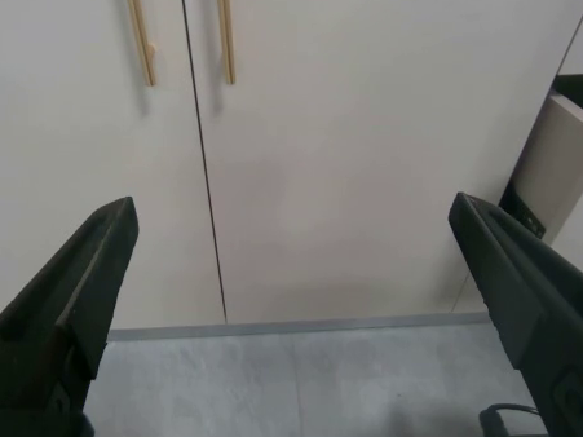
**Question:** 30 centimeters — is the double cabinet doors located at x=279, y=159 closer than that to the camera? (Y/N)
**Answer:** N

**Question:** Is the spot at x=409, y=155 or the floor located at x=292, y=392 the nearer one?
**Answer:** The spot at x=409, y=155

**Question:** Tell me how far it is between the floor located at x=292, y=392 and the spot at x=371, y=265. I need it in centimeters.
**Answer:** ~26.9 centimeters

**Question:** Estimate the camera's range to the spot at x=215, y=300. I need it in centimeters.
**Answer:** ~67.6 centimeters

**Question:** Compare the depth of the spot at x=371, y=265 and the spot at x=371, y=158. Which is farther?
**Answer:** The spot at x=371, y=265

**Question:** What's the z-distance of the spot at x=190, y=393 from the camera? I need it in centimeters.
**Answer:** ~71.5 centimeters

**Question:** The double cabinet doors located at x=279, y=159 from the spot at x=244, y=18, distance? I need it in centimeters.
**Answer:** ~16.6 centimeters

